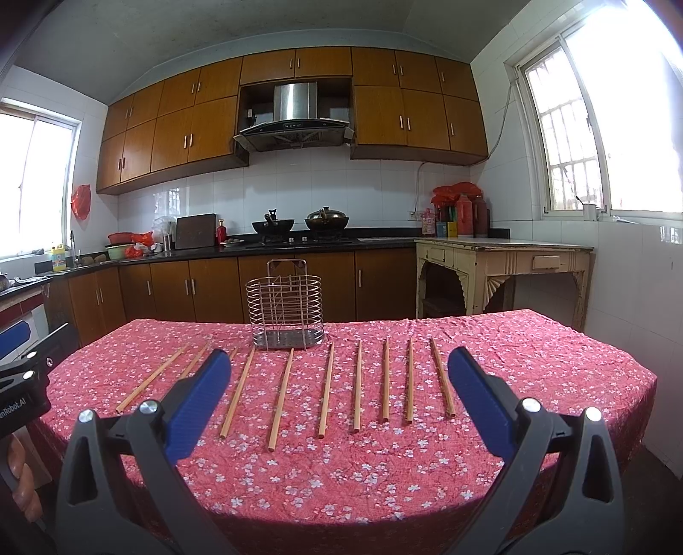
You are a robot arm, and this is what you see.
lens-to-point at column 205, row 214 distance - 2.00 meters.
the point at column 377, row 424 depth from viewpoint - 0.28 meters.
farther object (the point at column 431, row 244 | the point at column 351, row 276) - The point at column 351, row 276.
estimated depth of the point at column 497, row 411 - 0.07 meters.
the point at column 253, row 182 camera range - 2.03 meters.
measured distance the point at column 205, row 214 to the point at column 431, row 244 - 1.81 meters.
